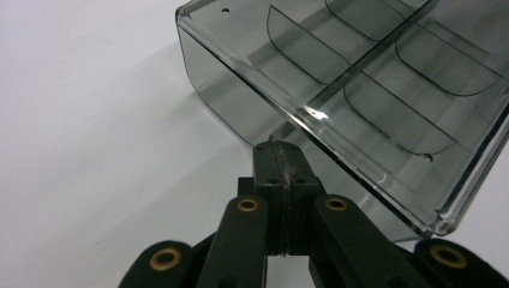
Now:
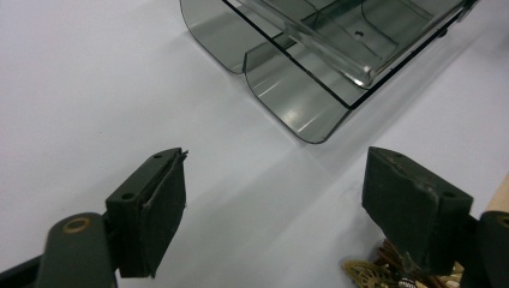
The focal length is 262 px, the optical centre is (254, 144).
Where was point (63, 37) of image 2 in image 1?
[50, 114]
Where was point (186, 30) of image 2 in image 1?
[193, 91]
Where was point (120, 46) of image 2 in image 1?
[117, 119]
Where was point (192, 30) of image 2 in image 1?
[200, 93]
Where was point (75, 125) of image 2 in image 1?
[65, 235]
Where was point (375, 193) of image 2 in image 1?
on the gripper
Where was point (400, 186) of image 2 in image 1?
on the gripper
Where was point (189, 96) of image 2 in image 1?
[201, 181]
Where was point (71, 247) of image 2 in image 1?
on the gripper
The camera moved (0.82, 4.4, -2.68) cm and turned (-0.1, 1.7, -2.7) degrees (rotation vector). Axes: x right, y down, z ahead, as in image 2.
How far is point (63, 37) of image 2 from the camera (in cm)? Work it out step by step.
In image 1: (50, 114)
Lens distortion: small
Corrected for the turn = (50, 114) rotated by (0.1, -1.7, 2.7) degrees = (39, 103)
Shift in y = 103 − 37 = 66 px
Pixels from centre = 103 − 144 = -41 px
Depth = (focal length × move down − pixels from centre × move ahead) ÷ shift = (262 × 4.4 − (-41) × (-2.68)) ÷ 66 = (1152.8 − 109.88) ÷ 66 = 1042.92 ÷ 66 = 15.8 cm
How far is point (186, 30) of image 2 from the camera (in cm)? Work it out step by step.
In image 1: (193, 91)
Lens distortion: small
Corrected for the turn = (193, 91) rotated by (0.1, -1.7, 2.7) degrees = (187, 87)
Shift in y = 87 − 30 = 57 px
Pixels from centre = 87 − 144 = -57 px
Depth = (focal length × move down − pixels from centre × move ahead) ÷ shift = (262 × 4.4 − (-57) × (-2.68)) ÷ 57 = (1152.8 − 152.76) ÷ 57 = 1000.04 ÷ 57 = 17.5 cm
